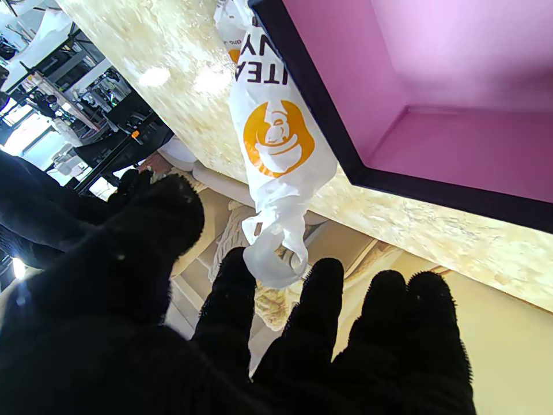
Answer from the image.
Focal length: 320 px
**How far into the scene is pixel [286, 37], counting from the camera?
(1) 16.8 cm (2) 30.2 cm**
(1)

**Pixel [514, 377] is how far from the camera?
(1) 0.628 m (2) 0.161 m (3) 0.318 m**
(3)

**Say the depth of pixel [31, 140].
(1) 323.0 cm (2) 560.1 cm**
(1)

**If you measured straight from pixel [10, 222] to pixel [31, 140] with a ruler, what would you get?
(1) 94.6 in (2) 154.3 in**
(2)

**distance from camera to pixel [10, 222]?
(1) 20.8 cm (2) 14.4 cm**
(1)

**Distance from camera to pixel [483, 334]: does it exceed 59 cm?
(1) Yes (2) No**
(2)

